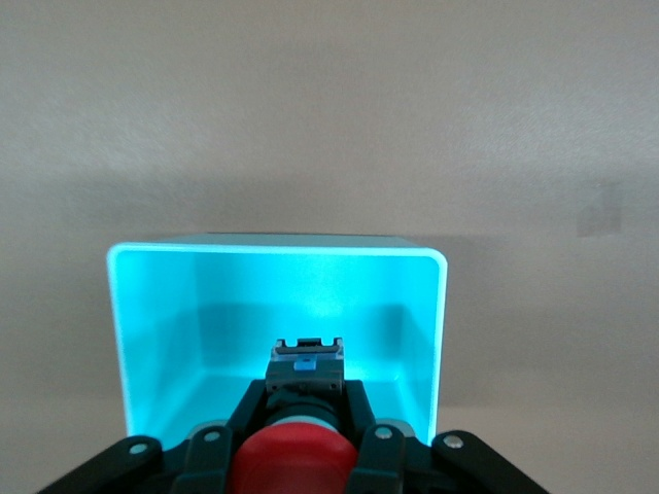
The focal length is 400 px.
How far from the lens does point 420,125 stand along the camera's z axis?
0.714 feet

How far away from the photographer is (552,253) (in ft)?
0.750

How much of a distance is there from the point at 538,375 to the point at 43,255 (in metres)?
0.314

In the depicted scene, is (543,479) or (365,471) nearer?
(365,471)

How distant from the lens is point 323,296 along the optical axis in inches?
9.40

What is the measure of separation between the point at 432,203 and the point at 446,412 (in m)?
0.133

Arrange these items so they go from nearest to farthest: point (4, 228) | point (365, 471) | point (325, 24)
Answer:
point (365, 471), point (325, 24), point (4, 228)

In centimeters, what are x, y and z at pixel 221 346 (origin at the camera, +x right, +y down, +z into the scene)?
(-6.9, 5.9, 24.9)

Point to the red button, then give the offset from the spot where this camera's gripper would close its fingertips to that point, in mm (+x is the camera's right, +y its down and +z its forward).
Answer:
[293, 464], offset (0, -5, -57)

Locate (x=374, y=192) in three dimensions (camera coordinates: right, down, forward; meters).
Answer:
(0.024, -0.033, 0.226)

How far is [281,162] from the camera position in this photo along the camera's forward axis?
0.225 metres

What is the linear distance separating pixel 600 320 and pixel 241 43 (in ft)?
0.852

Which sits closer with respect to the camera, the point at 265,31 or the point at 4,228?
the point at 265,31

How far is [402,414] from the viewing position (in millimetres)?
219

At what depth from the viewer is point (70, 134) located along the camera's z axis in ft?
0.748

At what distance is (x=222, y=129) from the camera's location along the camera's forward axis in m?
0.223

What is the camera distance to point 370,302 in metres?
0.239

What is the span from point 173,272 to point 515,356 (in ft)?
0.677
